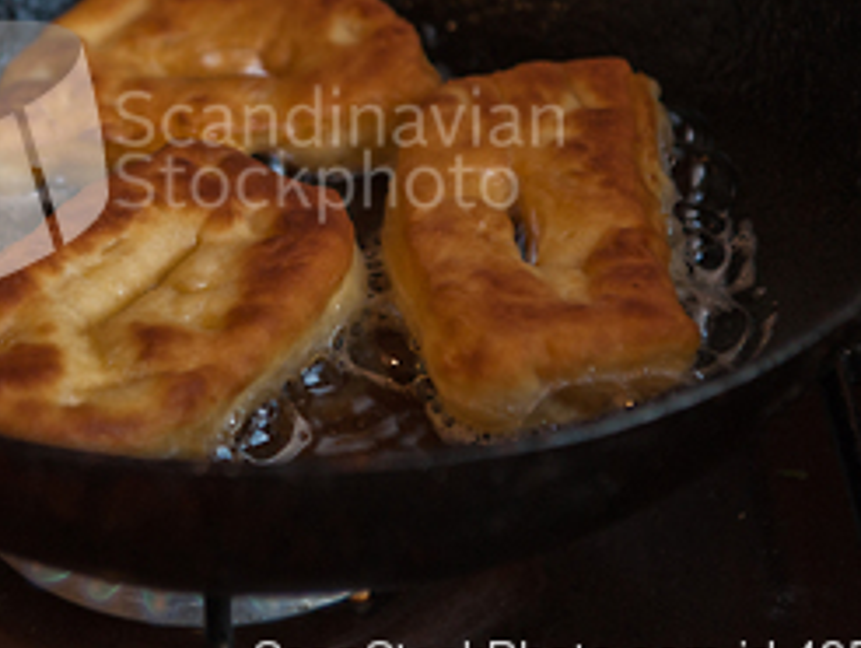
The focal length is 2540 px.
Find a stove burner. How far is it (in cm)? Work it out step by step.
Pixel: (162, 597)
Edges: (1, 558), (348, 597)
Size in the image = sqrt((348 - 1)**2 + (597 - 558)**2) = 349 px
True size ~ 7.1 cm
Distance = focal length * true size / size in the image = 2540 * 7.1 / 349 = 51.7 cm
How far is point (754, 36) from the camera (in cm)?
62.6
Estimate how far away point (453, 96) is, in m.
0.617
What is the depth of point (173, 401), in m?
0.510
